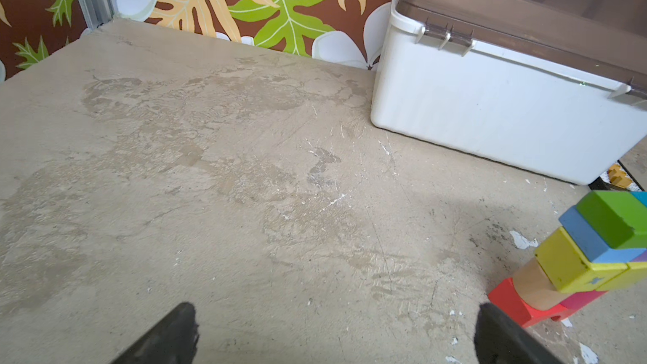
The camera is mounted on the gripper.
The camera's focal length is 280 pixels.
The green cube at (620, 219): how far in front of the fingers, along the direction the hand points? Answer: Around 0.063 metres to go.
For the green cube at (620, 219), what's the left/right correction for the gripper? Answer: Probably 0.159 metres to the right.
